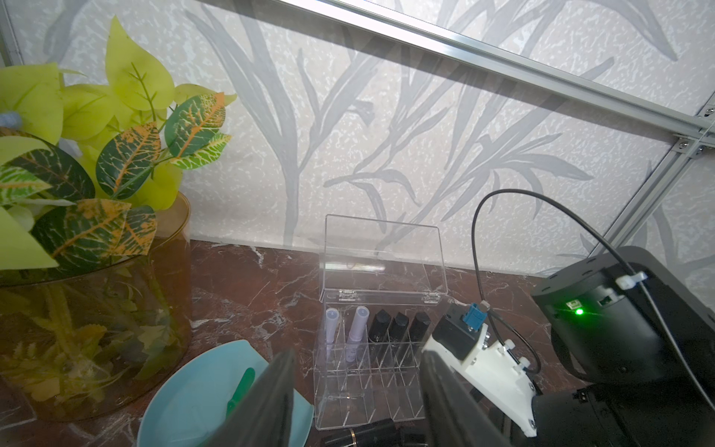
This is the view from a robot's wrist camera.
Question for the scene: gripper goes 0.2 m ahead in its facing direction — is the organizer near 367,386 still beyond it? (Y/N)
N
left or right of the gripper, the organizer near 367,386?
Right, judging by the image.
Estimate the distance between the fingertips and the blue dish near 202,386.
Roughly 0.269 m.
